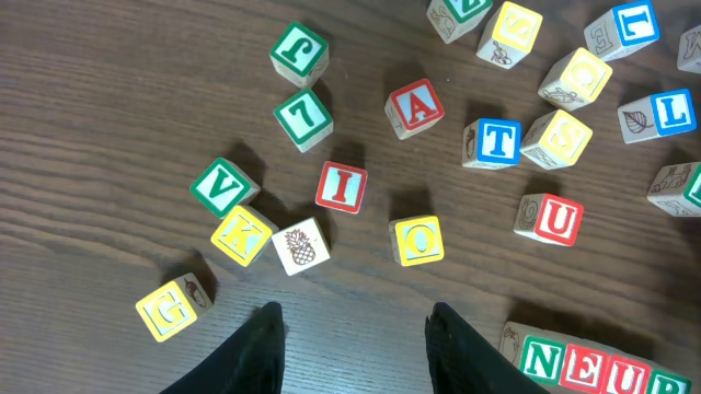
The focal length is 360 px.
- What is the distance between the camera and the cube @ (414,106)?
- 24.1 cm
- Please tell me the depth of the spot at pixel (321,187) as seen from the camera.
- 23.6 cm
- Depth reading at the spot at pixel (329,375)?
- 26.1 cm
- How far does the camera sit from the spot at pixel (216,281)?
- 26.0 cm
- In this photo, does the spot at pixel (172,154) lie less than 10 cm from the point the shot was taken from? Reply YES or NO.
- NO
- The spot at pixel (172,154) from the cube @ (414,106), distance?
- 17.9 cm
